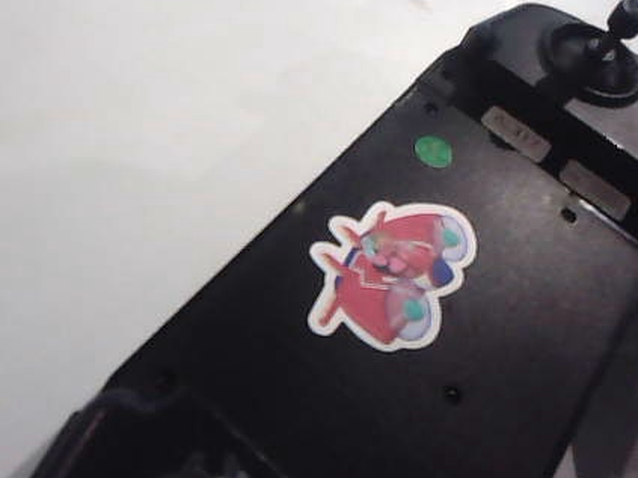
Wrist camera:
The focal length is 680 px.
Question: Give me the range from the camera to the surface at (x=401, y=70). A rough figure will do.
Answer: The surface at (x=401, y=70) sits about 240 mm away.

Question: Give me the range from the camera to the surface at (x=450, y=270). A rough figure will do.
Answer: The surface at (x=450, y=270) sits about 173 mm away.

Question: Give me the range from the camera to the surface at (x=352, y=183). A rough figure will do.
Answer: The surface at (x=352, y=183) sits about 178 mm away.

